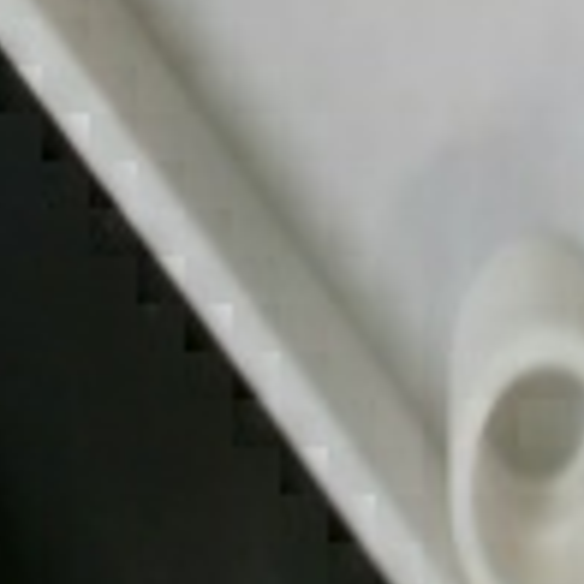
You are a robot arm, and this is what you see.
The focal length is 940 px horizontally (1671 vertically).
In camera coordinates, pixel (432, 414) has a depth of 7 inches.
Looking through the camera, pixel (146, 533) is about 8 inches away.
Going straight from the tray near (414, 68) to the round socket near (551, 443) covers 2 inches.
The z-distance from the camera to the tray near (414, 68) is 7 inches.
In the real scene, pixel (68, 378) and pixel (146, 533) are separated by 1 inch, point to point.
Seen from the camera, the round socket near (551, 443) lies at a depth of 7 inches.
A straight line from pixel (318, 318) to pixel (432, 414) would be 1 inch long.
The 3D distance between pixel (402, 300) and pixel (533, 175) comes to 1 inch.
